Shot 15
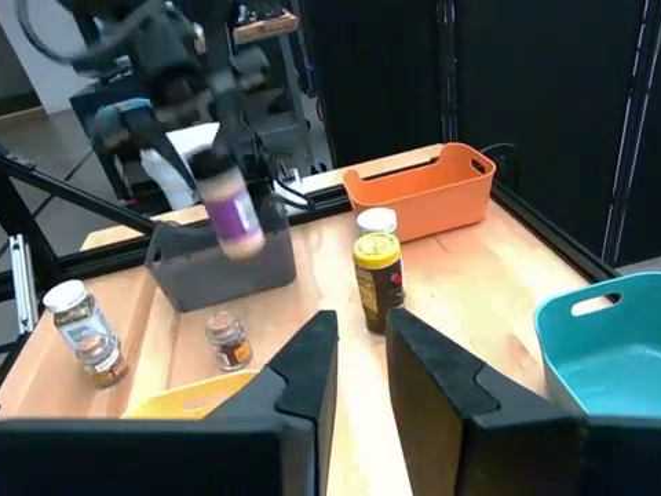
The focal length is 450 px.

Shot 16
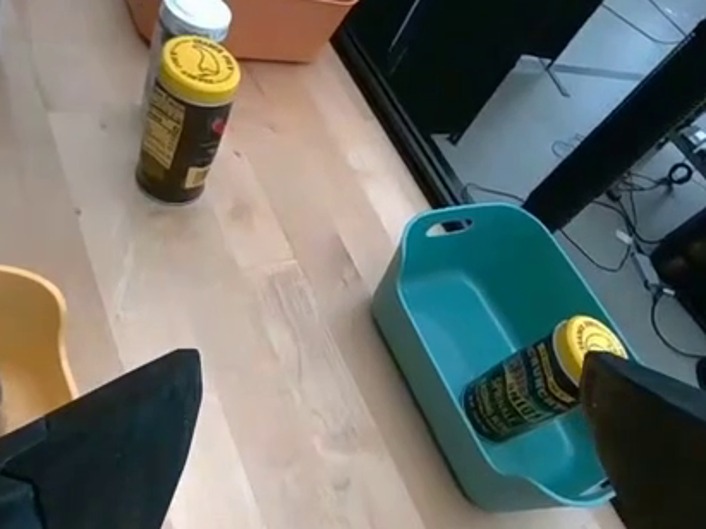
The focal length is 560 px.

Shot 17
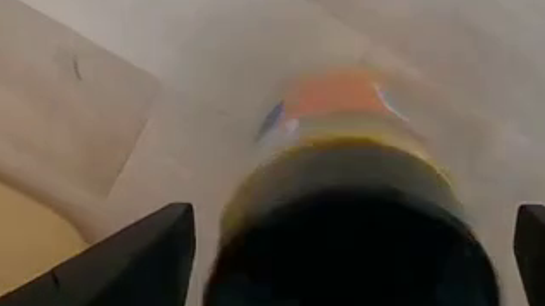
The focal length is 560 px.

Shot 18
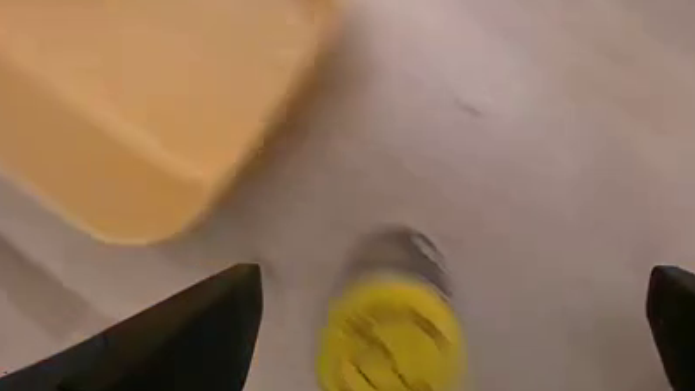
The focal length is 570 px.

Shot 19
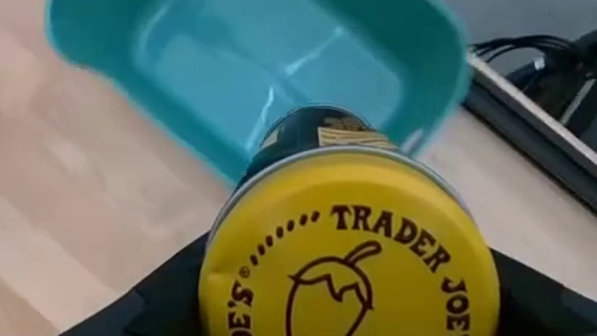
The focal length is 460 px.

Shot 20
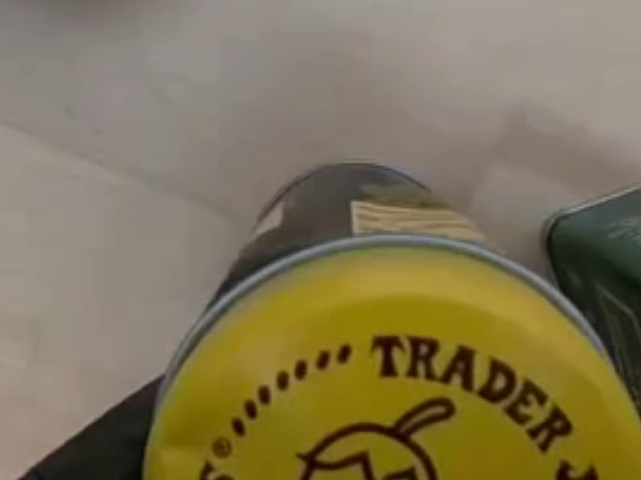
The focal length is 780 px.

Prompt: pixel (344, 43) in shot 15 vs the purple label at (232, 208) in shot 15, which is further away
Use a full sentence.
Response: Of pixel (344, 43) in shot 15 and the purple label at (232, 208) in shot 15, the one with the larger depth is pixel (344, 43) in shot 15.

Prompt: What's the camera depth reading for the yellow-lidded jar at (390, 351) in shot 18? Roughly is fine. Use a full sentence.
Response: The distance between the lens and the yellow-lidded jar at (390, 351) in shot 18 is 18 centimetres.

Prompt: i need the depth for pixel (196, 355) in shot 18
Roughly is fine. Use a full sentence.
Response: The distance from the camera to pixel (196, 355) in shot 18 is 8 centimetres.

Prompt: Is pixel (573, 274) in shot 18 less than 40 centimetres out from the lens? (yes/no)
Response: yes

